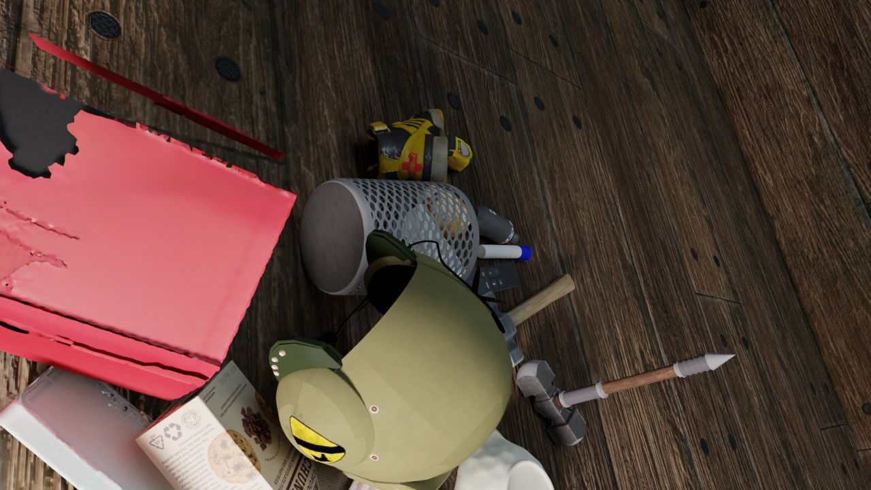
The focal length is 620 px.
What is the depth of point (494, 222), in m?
1.06
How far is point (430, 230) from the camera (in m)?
0.95
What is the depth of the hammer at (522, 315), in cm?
107.0
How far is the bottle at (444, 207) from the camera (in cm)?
98.1
